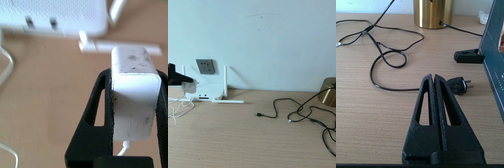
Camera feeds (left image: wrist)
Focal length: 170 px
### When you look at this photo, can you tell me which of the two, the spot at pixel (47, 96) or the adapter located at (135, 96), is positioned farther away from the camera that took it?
spot at pixel (47, 96)

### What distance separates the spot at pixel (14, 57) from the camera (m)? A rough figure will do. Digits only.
0.29

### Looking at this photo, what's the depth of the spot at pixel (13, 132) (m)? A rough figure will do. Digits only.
0.28

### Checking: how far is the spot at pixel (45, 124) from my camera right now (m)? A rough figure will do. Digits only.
0.30

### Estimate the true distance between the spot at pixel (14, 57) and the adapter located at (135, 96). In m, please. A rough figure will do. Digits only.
0.24

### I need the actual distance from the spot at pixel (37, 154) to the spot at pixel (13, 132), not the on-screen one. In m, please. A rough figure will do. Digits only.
0.05

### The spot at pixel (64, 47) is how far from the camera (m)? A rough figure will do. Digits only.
0.32

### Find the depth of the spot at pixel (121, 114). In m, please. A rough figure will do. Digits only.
0.11

